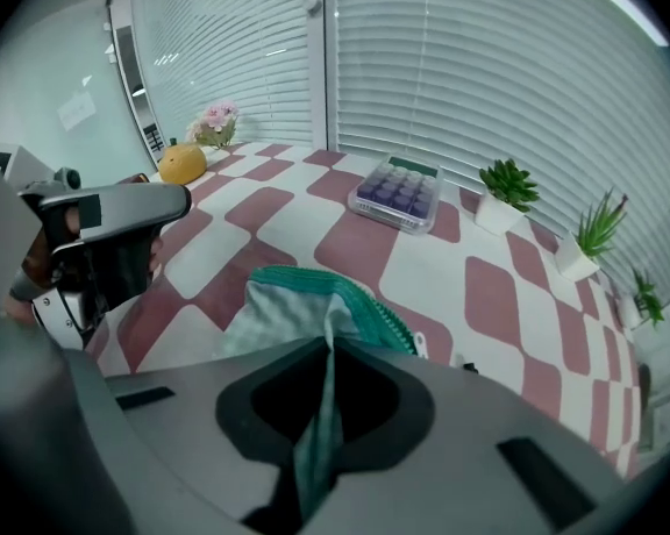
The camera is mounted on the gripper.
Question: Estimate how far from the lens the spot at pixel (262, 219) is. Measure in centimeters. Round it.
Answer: about 19 cm

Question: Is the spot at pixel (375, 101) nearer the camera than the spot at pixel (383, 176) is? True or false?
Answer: false

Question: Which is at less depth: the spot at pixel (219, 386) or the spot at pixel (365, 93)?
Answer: the spot at pixel (219, 386)

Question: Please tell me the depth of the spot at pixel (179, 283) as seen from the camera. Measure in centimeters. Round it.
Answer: about 14 cm

